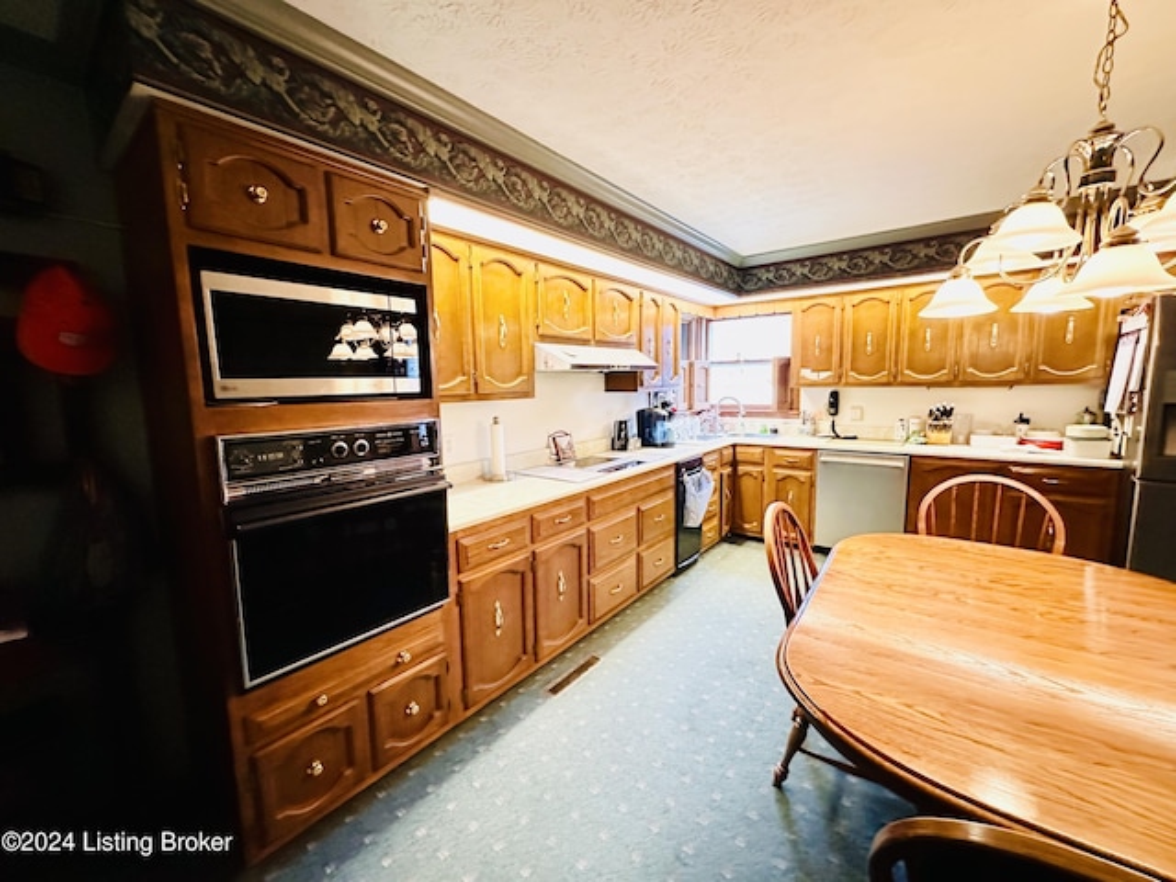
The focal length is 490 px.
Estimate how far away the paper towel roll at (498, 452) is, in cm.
280.5
